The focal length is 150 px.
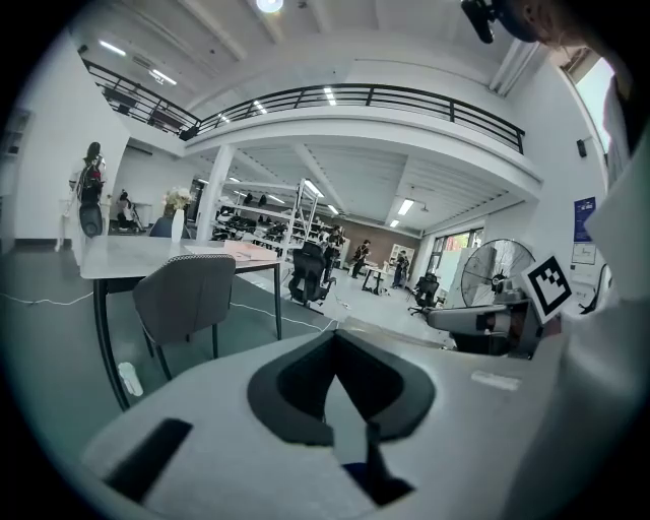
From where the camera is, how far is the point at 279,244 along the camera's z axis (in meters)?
2.112

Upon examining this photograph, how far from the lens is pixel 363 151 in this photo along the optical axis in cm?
233.2

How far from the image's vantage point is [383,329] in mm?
2400

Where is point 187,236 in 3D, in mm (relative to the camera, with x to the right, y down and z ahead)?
(-1525, -224, 1300)

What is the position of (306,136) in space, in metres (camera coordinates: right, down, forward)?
(-0.331, -1.759, 1.891)

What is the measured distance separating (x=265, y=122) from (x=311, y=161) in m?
1.230

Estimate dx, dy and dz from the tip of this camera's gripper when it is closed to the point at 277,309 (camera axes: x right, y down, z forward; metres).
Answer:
(-0.427, 0.378, 1.077)

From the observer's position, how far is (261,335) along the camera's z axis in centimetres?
122.0

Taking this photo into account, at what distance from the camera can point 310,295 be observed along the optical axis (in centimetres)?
201.3

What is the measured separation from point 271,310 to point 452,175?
3390 millimetres

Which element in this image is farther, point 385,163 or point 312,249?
point 385,163

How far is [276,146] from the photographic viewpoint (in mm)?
2767

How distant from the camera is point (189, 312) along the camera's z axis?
45.8cm

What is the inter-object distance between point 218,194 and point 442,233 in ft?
20.595

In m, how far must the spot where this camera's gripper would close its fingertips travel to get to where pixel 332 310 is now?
2.744

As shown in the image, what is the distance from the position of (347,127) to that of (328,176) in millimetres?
2168

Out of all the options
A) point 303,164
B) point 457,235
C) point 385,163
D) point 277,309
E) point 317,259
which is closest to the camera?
point 277,309

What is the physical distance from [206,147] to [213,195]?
4.781 ft

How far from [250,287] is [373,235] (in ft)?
14.378

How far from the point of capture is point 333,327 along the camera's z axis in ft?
5.510

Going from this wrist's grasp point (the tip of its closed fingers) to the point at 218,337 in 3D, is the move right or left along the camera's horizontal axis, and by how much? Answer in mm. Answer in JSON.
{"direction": "left", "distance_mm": 907}

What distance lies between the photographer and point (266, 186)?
218.8cm

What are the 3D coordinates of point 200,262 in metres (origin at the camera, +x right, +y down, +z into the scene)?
(-0.439, 0.020, 0.436)

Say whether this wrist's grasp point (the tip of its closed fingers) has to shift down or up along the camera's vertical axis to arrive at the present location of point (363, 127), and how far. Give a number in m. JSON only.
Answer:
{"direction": "up", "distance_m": 1.731}

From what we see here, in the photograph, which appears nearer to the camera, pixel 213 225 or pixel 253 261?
pixel 253 261

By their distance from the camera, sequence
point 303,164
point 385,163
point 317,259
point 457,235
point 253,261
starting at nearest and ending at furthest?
point 253,261, point 317,259, point 385,163, point 303,164, point 457,235

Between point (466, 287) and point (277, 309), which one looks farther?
point (466, 287)
